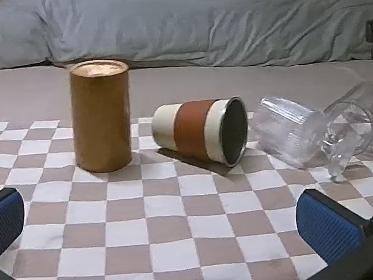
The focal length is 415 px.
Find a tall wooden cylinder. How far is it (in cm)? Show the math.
Position in the image: (100, 116)
Edge pixels: (98, 60), (102, 172)
Apparent size = √((102 − 98)² + (172 − 60)²) = 112 px
Physical size ≈ 13.3 cm
Depth = focal length × physical size ÷ apparent size = 415 × 13.3 ÷ 112 = 49.3 cm
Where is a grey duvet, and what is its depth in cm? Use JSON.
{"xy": [217, 2], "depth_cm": 121.7}
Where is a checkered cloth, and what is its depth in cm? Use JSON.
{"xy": [161, 223], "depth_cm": 38.5}
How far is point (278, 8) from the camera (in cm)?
123.8
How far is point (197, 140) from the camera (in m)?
0.477
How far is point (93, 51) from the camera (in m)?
1.125
